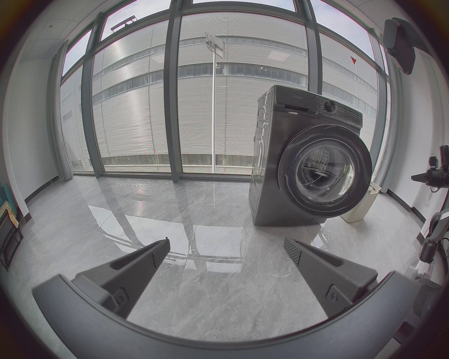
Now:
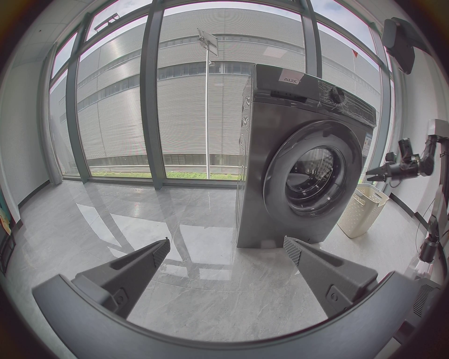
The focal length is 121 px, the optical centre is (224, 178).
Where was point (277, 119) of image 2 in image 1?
[288, 123]
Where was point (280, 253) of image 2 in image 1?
[288, 231]
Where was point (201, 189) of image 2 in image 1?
[216, 182]
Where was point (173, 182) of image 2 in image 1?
[189, 176]
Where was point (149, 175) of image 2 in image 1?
[167, 169]
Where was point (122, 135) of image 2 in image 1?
[142, 132]
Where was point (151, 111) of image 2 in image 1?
[173, 111]
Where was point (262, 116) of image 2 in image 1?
[279, 121]
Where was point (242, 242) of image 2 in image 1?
[258, 220]
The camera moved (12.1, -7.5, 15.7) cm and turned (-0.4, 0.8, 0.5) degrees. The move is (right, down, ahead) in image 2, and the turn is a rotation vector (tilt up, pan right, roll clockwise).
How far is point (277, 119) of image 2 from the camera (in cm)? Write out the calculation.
Match in image 1: (288, 123)
Lens distortion: too large to triangulate
Estimated depth ≈ 33.2 cm
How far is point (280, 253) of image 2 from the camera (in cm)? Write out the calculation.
Match in image 1: (288, 231)
Lens distortion: too large to triangulate
Estimated depth ≈ 60.7 cm
